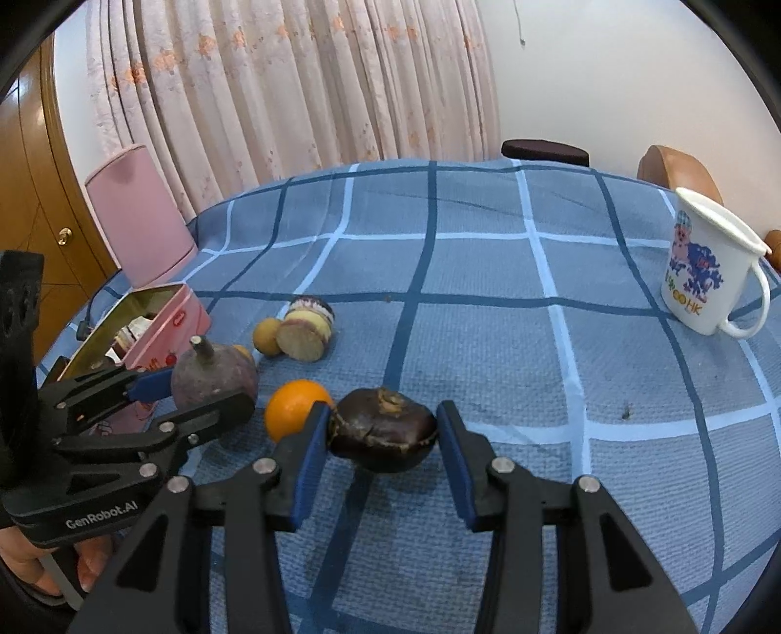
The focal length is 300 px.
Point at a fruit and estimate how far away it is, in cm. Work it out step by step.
Position in the image: (264, 335)
Endpoints: (266, 356), (267, 318)
Span in the image = √((267 − 266)² + (356 − 318)²) = 38 px
True span ≈ 2.6 cm
Distance = focal length × true span ÷ span in the image = 300 × 2.6 ÷ 38 = 20.5 cm
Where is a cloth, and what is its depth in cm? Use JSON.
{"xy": [497, 287], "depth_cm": 21.5}
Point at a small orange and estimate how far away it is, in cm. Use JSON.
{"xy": [288, 406], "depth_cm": 13.6}
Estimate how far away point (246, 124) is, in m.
0.85
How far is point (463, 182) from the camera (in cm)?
30.2
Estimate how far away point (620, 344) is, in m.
0.15
